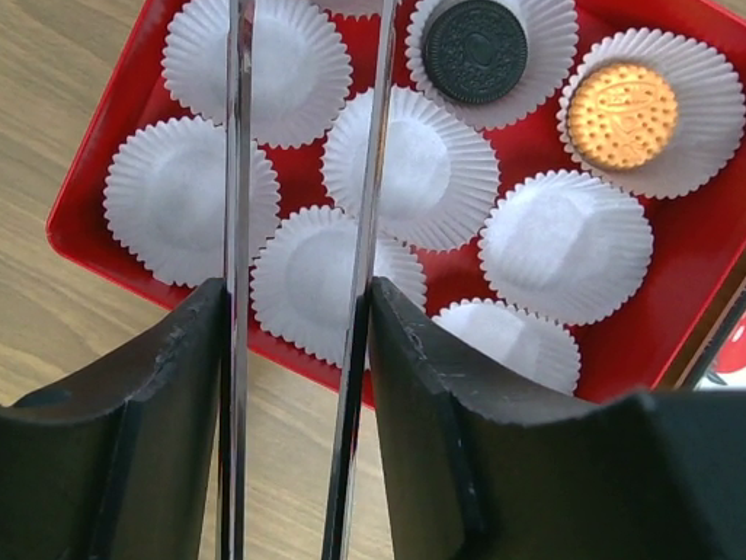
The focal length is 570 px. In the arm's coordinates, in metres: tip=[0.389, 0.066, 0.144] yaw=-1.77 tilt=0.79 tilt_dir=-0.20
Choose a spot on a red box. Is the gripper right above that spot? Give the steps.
Red box: at (707, 227)
Spot straight below the gripper: (299, 240)
Offset right in the image ~ 0.174 m
Offset up in the image ~ 0.007 m
Image right, in the arm's axes = (cos(yaw), sin(yaw)) = (cos(-1.77), sin(-1.77)) = (-0.198, -0.980)
Image up, in the arm's axes = (-sin(yaw), cos(yaw)) = (0.980, -0.198)
Move = offset right * image right + offset up * image up = 0.174 * (-0.198, -0.980) + 0.007 * (0.980, -0.198) = (-0.028, -0.172) m
Target = tip + move = (0.389, 0.066) + (-0.028, -0.172) = (0.361, -0.106) m
Length of the move = sqrt((-0.028)**2 + (-0.172)**2) = 0.174 m
Lined up (within 0.02 m)? 0.174 >= 0.02, so no
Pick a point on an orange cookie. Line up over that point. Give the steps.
Orange cookie: at (623, 117)
Spot straight below the gripper: (299, 240)
Offset right in the image ~ 0.149 m
Offset up in the image ~ 0.055 m
Image right, in the arm's axes = (cos(yaw), sin(yaw)) = (cos(-1.77), sin(-1.77)) = (-0.198, -0.980)
Image up, in the arm's axes = (-sin(yaw), cos(yaw)) = (0.980, -0.198)
Move = offset right * image right + offset up * image up = 0.149 * (-0.198, -0.980) + 0.055 * (0.980, -0.198) = (0.024, -0.157) m
Target = tip + move = (0.389, 0.066) + (0.024, -0.157) = (0.413, -0.091) m
Length of the move = sqrt(0.024**2 + (-0.157)**2) = 0.159 m
Already lined up (within 0.02 m)? 0.159 >= 0.02, so no
